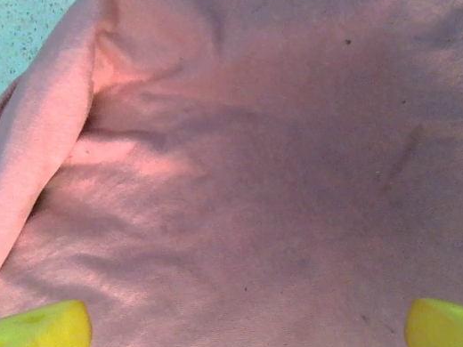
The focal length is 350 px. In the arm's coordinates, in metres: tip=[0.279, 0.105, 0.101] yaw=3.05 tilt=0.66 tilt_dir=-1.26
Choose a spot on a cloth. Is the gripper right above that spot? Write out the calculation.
Cloth: pixel (245, 162)
Where the gripper would land: (298, 280)
Gap right in the picture ≈ -0.027 m
Gap up in the picture ≈ 0.063 m
Picture right, in the arm's axes = (cos(yaw), sin(yaw)) = (cos(3.05), sin(3.05)) = (-0.996, 0.091)
Picture up, in the arm's axes = (-sin(yaw), cos(yaw)) = (-0.091, -0.996)
Move = gap right × picture right + gap up × picture up = -0.027 × (-0.996, 0.091) + 0.063 × (-0.091, -0.996) = (0.021, -0.065) m
Goal = tip + move = (0.279, 0.105) + (0.021, -0.065) = (0.300, 0.040) m
Length of the move = √(0.021² + (-0.065)²) = 0.068 m
Lined up (within 0.02 m)? 0.068 ≥ 0.02, so no
